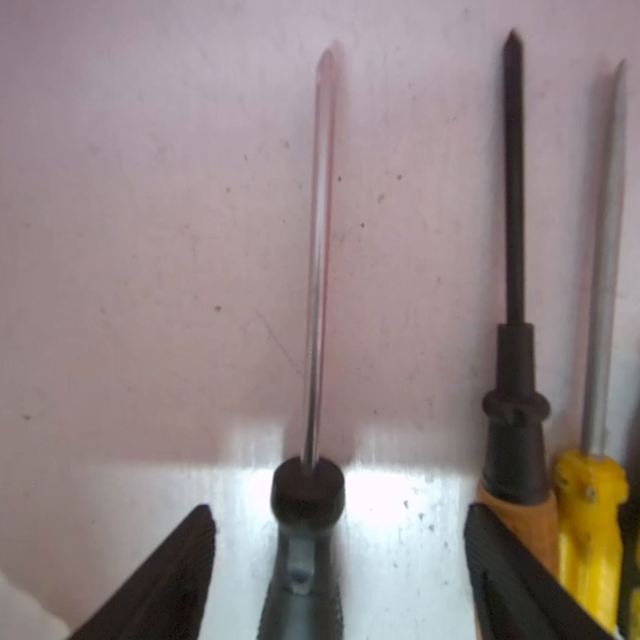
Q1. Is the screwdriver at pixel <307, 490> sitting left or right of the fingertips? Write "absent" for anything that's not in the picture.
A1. Left for the screwdriver at pixel <307, 490>.

